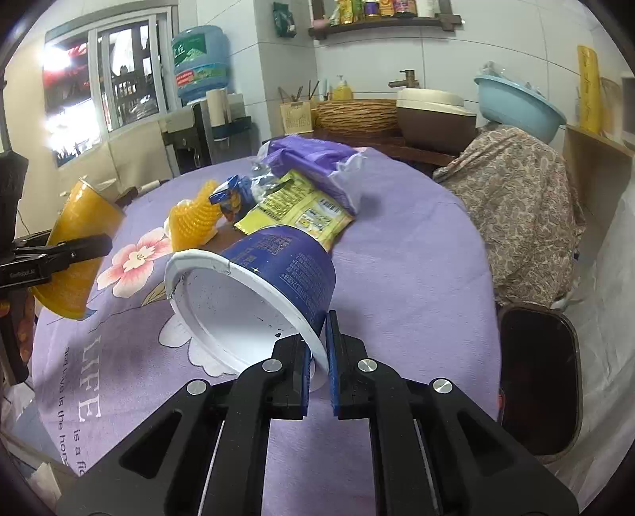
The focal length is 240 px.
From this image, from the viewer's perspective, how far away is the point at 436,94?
50.1cm

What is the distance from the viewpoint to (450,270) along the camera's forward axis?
0.701 ft

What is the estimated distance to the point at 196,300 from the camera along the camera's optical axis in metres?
0.122

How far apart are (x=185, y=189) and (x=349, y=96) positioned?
38.54 inches

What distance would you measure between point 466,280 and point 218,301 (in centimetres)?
21.2

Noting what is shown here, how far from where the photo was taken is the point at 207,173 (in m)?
0.549

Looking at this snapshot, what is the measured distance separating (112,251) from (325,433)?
0.454 metres

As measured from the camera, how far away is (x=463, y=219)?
0.271 metres

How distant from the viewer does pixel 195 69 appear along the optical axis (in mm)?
744

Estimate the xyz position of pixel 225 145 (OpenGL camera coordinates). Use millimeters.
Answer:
(-413, 502, -957)

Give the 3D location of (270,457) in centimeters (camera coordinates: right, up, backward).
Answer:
(-2.8, -12.1, -10.9)

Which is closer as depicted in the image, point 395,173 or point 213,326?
point 213,326

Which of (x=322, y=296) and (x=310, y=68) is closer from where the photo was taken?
(x=322, y=296)

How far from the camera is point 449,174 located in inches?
23.88

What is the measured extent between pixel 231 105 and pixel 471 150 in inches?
38.97

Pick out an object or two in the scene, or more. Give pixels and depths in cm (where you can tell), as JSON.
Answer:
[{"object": "purple bag", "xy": [313, 158], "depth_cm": 26.8}, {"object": "empty blue paper cup", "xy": [274, 278], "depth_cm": 9.1}, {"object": "water dispenser", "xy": [202, 99]}, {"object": "blue wrapper", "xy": [232, 196], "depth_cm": 24.2}, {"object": "floral cloth", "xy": [516, 198], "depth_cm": 50.5}, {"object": "yellow snack wrapper", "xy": [301, 206], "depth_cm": 26.7}]

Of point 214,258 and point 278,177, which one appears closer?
point 214,258

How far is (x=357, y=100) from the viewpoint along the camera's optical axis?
718 mm
